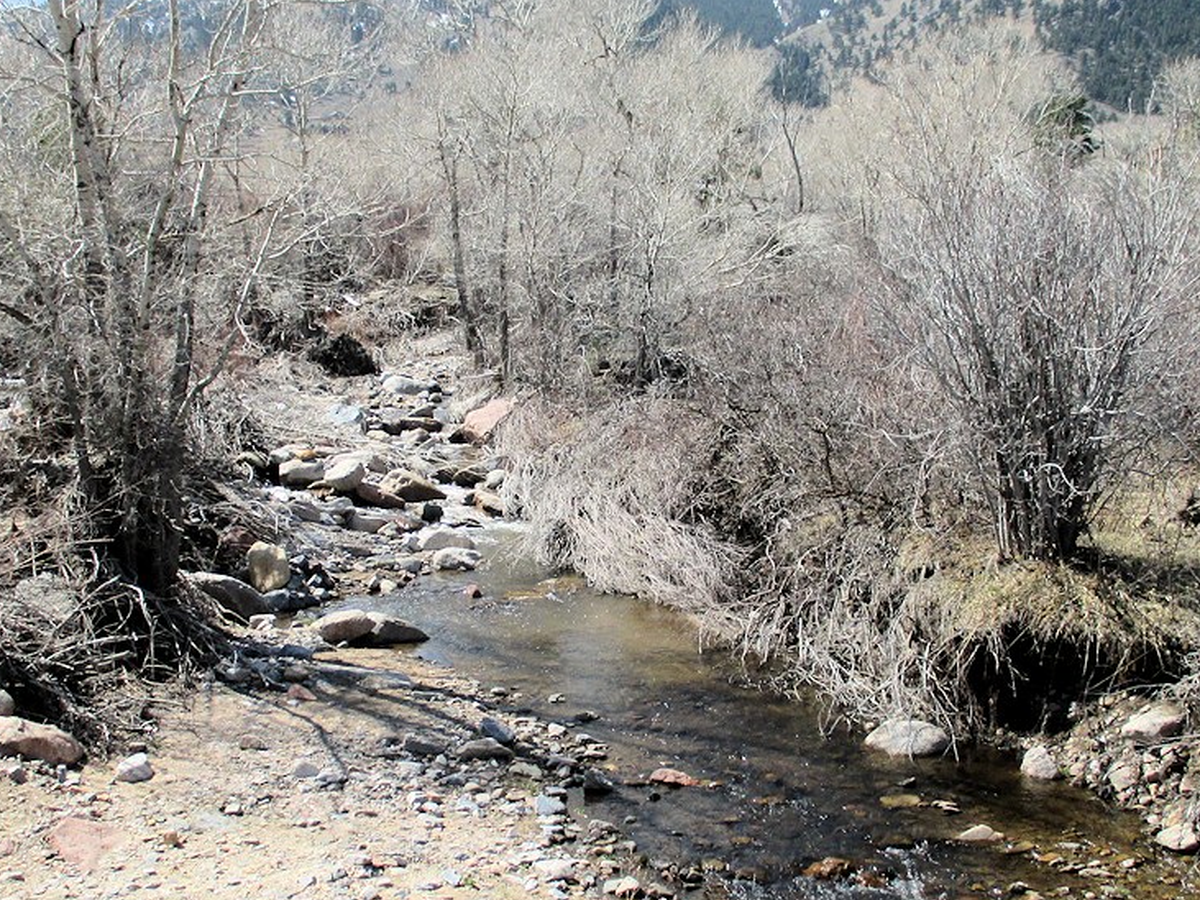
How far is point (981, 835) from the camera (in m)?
6.457
